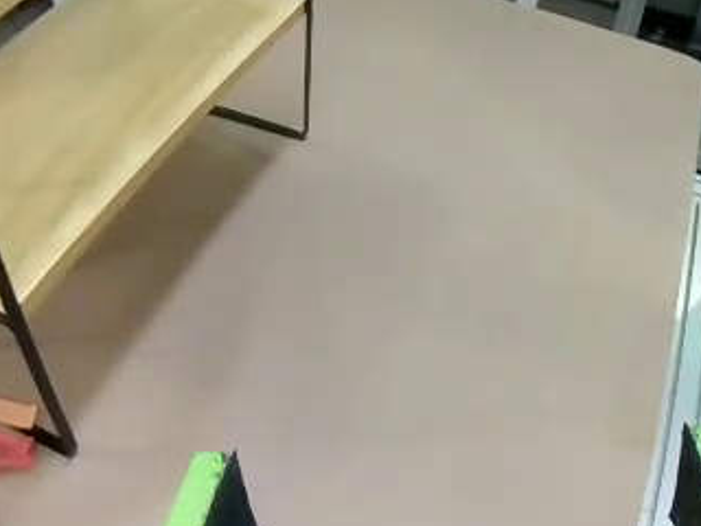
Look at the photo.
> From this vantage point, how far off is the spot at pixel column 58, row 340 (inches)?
24.1 in
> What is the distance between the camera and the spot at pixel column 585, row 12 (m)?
3.023 m
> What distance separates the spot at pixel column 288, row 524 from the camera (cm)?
52.2 cm
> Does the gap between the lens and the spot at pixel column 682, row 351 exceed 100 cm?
No
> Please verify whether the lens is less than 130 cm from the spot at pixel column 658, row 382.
Yes
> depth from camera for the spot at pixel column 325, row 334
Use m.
0.636 m
